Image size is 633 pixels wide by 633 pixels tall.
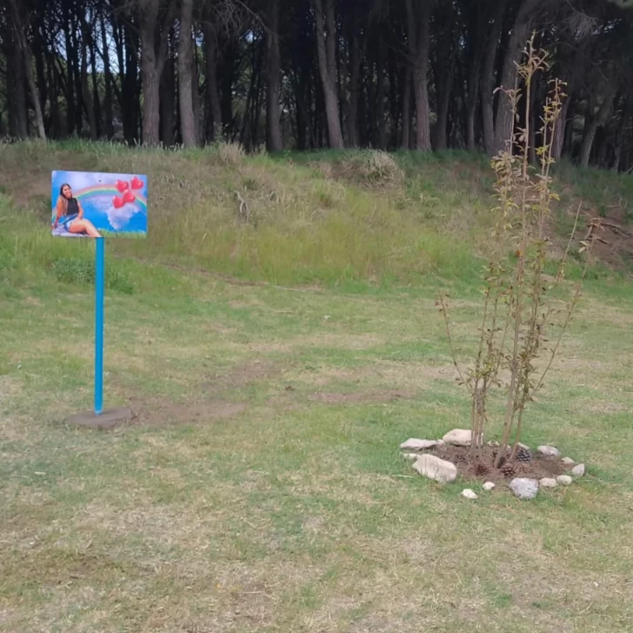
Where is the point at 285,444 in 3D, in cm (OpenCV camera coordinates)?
(-20, 82, 485)

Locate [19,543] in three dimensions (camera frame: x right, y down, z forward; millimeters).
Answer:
(-1359, 1036, 3457)

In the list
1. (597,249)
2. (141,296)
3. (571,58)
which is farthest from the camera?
(571,58)

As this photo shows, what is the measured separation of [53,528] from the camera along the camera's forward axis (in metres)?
3.62

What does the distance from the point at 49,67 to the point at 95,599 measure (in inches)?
978

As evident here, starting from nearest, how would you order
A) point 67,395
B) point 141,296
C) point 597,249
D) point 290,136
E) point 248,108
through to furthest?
point 67,395 < point 141,296 < point 597,249 < point 248,108 < point 290,136

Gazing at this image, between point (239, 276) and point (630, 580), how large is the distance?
9929 mm

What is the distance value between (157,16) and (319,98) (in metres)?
10.4

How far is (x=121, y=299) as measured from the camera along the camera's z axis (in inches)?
394

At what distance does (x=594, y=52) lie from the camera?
2211cm

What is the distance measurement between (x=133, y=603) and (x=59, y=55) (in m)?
24.7

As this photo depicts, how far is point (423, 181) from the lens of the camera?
1817 cm

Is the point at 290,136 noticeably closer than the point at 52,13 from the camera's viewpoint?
No

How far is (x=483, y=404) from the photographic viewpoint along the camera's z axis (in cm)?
450

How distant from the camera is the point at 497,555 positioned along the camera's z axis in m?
3.54

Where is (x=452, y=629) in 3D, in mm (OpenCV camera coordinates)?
(528, 1215, 2930)

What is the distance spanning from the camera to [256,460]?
15.0ft

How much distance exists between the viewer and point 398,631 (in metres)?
2.90

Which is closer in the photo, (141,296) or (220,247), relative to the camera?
(141,296)

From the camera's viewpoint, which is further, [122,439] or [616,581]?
[122,439]

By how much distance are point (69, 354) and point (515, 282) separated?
4.33 metres

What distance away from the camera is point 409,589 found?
3.20m

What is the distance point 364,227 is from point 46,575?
12.5 m
